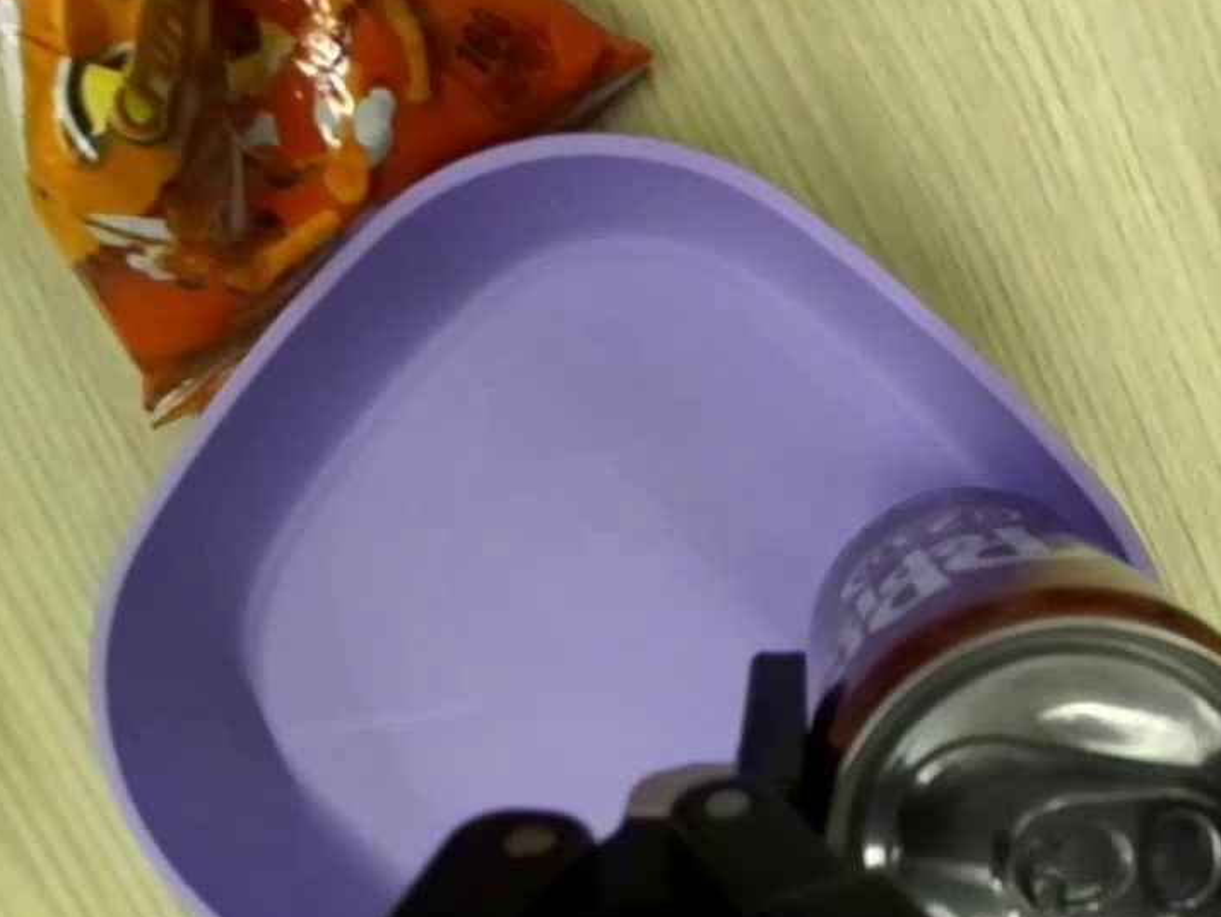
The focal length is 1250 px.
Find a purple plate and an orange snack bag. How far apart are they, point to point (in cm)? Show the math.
Purple plate: pixel (582, 411), depth ~ 25.1 cm
Orange snack bag: pixel (240, 106), depth ~ 19.9 cm
Difference in the image plane ~ 6.1 cm
Depth difference = 25.1 - 19.9 = 5.2 cm
Total distance = sqrt(difference in the image plane**2 + depth difference**2) = sqrt(6.1**2 + 5.2**2) = 8.0 cm
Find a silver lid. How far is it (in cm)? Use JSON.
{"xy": [1076, 787], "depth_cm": 13.7}
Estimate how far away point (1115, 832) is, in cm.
13.7
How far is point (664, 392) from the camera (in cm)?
24.9
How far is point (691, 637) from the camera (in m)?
0.260
